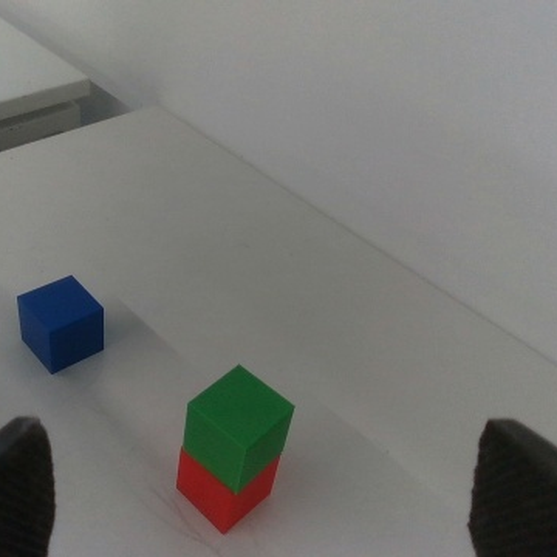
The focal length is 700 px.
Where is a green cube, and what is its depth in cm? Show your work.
Position in the image: (239, 415)
Endpoints: (202, 465), (270, 387)
Size in the image = √((270 - 202)² + (465 - 387)²) = 103 px
Real size ≈ 7.0 cm
Depth = focal length · real size / size in the image = 700 · 7.0 / 103 = 47.6 cm
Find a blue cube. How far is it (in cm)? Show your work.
Position in the image: (61, 311)
Endpoints: (45, 287), (80, 359)
Size in the image = √((80 - 45)² + (359 - 287)²) = 80 px
Real size ≈ 6.7 cm
Depth = focal length · real size / size in the image = 700 · 6.7 / 80 = 58.6 cm
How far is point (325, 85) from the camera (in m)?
0.73
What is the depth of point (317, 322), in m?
0.67
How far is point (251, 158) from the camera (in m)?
0.85
